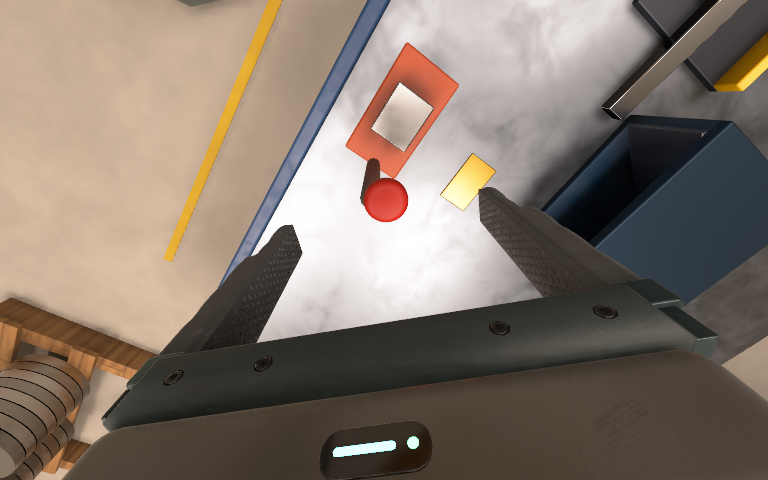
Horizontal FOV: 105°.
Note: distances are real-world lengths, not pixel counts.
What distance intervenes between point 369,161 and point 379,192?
178 millimetres

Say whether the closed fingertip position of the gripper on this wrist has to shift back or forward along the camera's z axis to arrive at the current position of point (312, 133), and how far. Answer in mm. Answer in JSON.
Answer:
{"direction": "forward", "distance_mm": 211}

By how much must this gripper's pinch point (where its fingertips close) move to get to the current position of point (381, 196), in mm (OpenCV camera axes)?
(-3, -12, -42)

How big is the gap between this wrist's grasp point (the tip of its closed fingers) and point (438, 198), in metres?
0.29

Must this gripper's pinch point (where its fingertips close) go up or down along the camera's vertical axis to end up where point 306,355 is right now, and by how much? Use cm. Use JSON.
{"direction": "down", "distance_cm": 4.1}

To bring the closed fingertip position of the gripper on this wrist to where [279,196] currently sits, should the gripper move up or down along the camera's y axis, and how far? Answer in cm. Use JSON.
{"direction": "up", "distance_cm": 5.5}

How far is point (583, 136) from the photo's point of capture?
44.3 cm

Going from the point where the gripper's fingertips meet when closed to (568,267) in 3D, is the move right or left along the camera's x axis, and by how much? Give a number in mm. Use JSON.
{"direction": "right", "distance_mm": 63}

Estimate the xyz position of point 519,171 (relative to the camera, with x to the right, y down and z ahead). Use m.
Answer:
(0.213, -0.108, 0.464)

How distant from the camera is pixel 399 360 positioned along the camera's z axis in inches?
2.63

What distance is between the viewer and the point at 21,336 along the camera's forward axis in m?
1.52

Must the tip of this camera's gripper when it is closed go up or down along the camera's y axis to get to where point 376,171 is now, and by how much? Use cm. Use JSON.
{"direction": "up", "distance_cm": 5.4}

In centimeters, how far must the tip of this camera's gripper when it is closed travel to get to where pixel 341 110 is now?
28.3

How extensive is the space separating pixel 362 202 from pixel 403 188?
0.07 metres

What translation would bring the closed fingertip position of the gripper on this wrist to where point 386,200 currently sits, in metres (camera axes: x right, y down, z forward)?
(0.000, -0.010, -0.041)

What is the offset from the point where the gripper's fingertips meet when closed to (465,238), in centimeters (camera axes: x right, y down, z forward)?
(14.0, 1.0, 30.5)

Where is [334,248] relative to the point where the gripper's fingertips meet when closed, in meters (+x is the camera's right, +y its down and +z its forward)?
(-0.089, 0.027, 0.310)

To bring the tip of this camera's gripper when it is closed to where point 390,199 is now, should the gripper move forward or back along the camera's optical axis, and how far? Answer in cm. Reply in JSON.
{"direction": "back", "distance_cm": 4.1}

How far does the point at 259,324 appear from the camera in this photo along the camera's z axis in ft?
0.46

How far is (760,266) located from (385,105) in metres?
0.75
